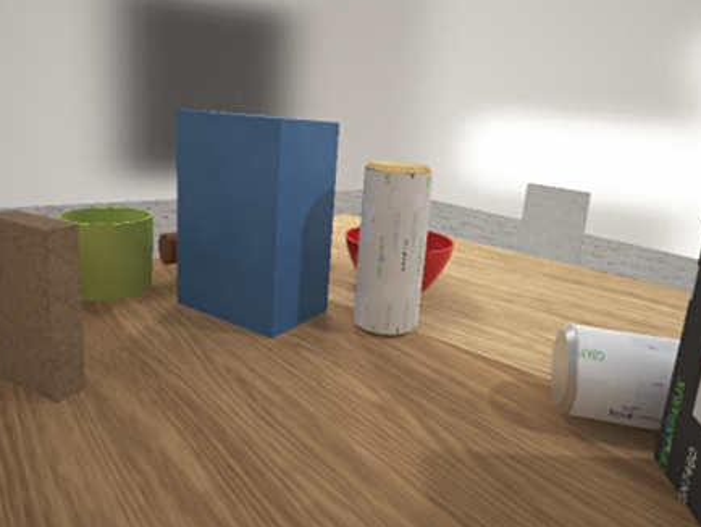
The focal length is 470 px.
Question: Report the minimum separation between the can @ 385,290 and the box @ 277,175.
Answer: ~3 cm

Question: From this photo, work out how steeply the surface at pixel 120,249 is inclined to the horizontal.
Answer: ~89 deg

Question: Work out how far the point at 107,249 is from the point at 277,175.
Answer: ~17 cm

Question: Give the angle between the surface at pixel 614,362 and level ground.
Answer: ~49 deg

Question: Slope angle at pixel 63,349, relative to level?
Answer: ~90 deg

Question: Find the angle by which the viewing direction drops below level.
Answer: ~17 deg

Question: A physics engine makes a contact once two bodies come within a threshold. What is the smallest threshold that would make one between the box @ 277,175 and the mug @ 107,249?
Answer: ~4 cm

